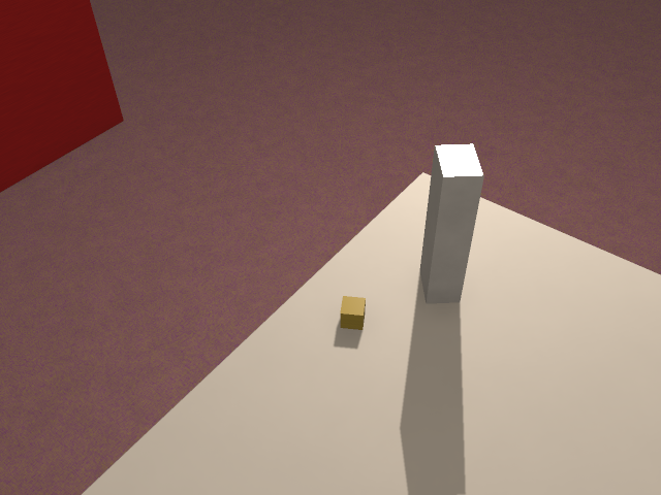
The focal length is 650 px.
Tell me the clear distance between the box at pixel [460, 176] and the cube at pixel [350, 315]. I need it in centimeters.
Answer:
9.0 centimeters
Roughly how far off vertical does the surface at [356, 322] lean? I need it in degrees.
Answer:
0 deg
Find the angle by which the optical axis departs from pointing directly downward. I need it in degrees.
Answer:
45 deg
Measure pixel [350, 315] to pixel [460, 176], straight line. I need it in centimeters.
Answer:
24.5 centimeters
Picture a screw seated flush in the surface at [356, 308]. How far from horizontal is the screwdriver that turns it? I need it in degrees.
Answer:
90 deg
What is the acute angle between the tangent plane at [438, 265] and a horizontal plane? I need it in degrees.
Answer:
90 deg
